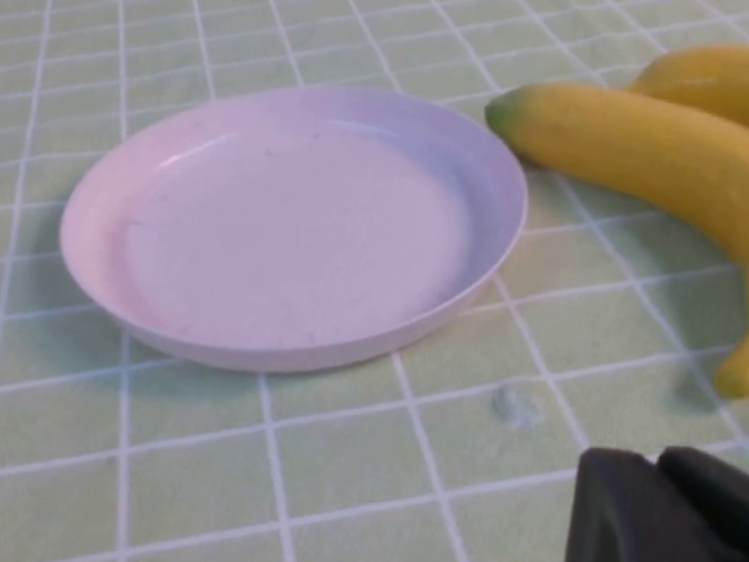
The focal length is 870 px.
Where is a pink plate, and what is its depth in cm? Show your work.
Position in the image: (285, 232)
Opposite edges: (60, 246), (524, 213)
Size in the image = √((524 − 60)² + (246 − 213)²) = 465 px
True size ≈ 18.4 cm
Distance from the camera = focal length × true size / size in the image = 870 × 18.4 / 465 = 34.4 cm
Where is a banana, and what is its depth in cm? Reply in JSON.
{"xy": [660, 153], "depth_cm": 34.5}
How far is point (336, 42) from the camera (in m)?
0.518
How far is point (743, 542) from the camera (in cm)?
8.6
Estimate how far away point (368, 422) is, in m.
0.289
